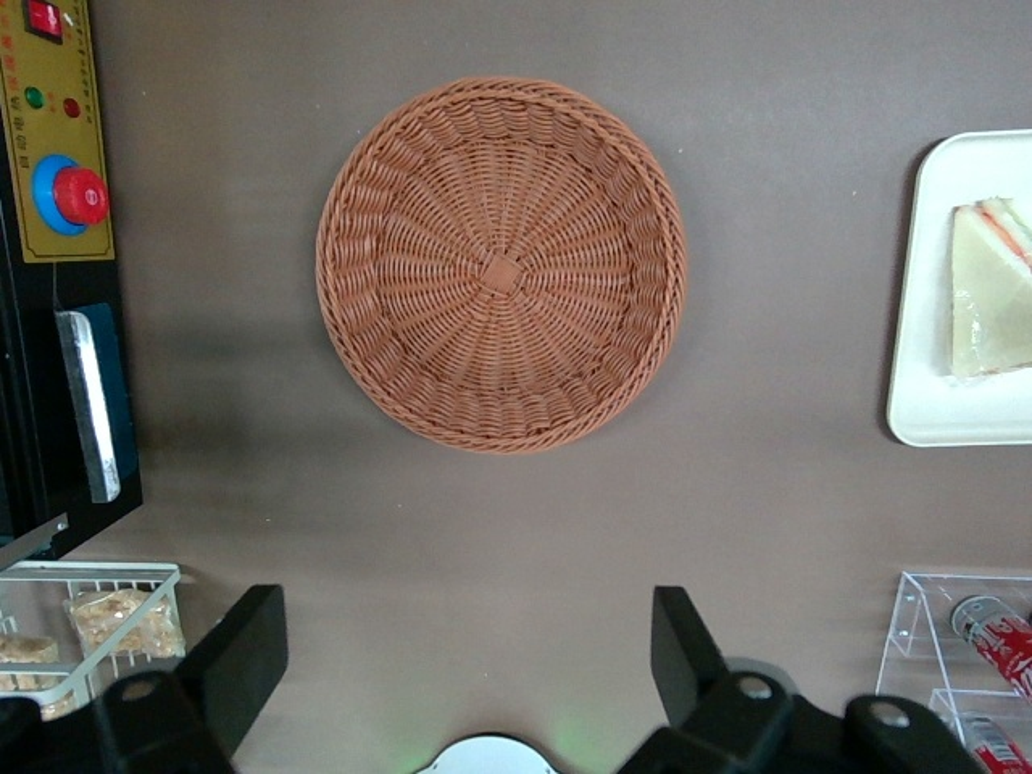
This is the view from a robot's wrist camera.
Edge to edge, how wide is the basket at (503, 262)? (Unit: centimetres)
29.0 cm
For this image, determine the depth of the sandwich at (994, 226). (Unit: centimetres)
49.1 cm
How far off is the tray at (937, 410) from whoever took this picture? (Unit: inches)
22.0 in
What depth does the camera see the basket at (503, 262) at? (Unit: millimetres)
528 mm
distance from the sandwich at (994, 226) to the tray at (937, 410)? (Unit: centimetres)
16.2 cm
